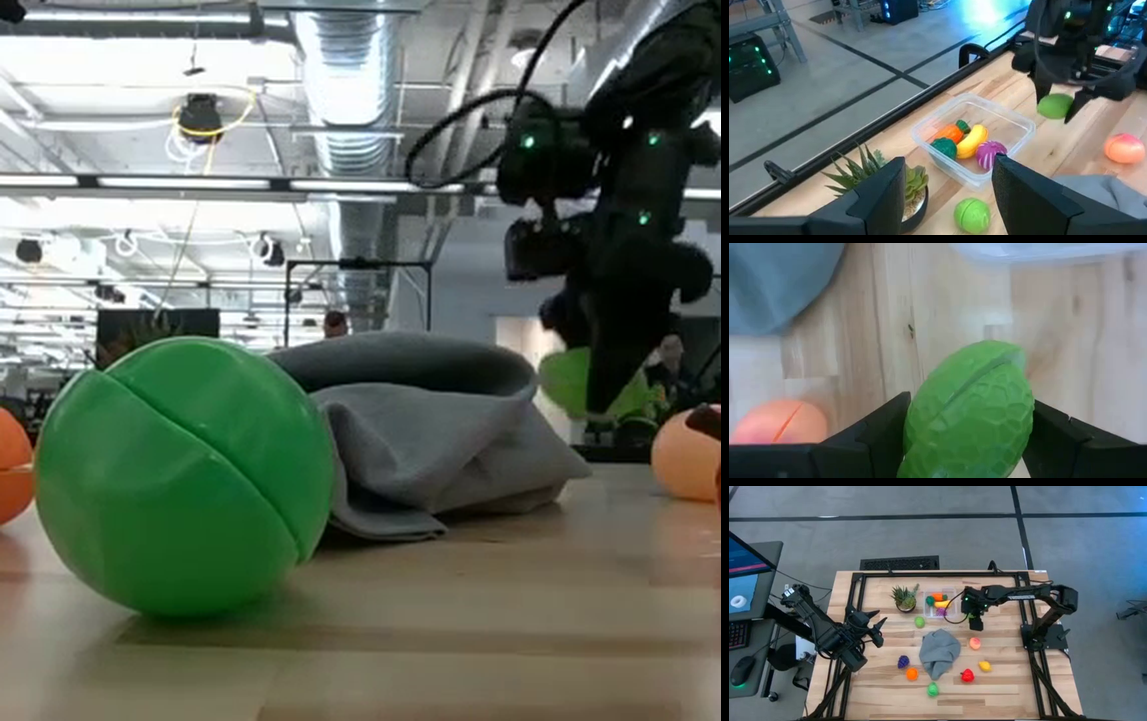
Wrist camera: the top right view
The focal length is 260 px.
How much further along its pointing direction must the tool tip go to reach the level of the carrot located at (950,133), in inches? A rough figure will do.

14in.

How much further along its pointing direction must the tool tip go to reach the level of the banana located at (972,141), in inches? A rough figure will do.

13in.

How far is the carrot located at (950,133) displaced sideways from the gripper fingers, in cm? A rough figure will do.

4cm right.

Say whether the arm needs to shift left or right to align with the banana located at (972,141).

Right.

